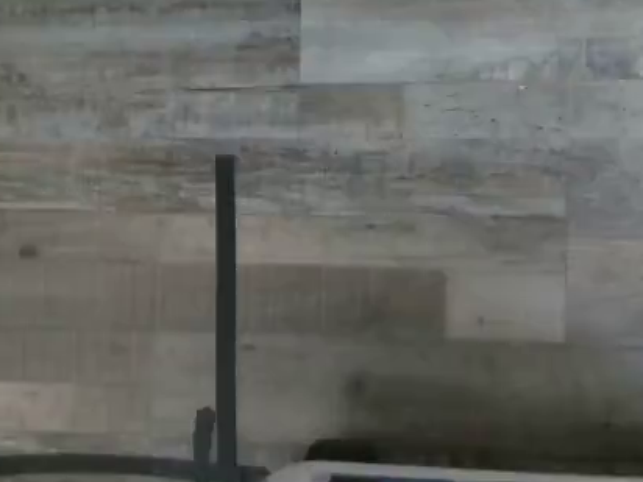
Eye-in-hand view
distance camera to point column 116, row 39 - 0.912 m.
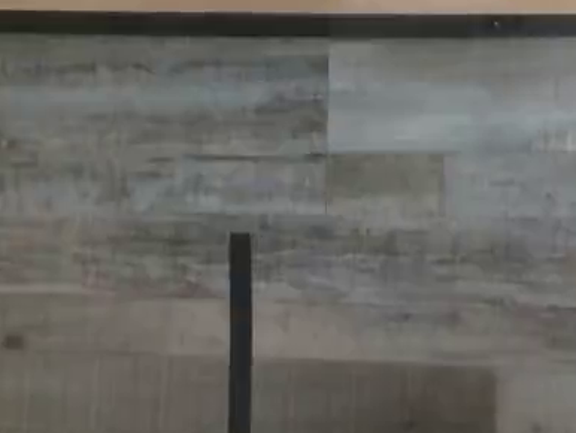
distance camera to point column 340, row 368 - 0.739 m.
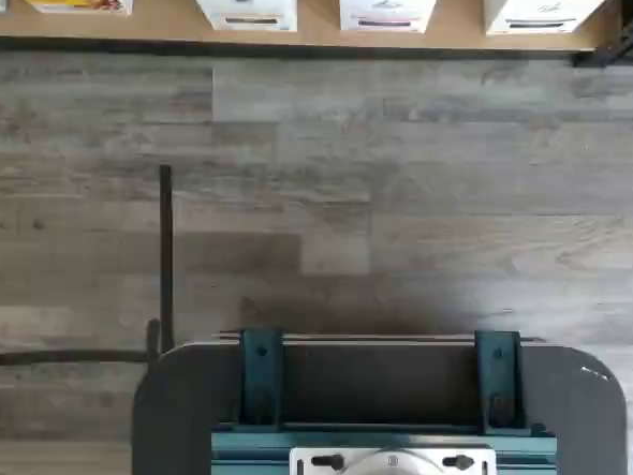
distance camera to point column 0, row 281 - 1.016 m.
